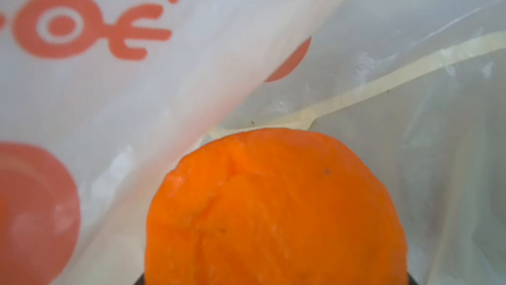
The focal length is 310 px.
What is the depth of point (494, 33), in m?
0.160
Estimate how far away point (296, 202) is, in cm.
7.2
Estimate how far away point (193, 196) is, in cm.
7.6
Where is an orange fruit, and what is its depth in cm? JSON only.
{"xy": [277, 251], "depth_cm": 6.8}
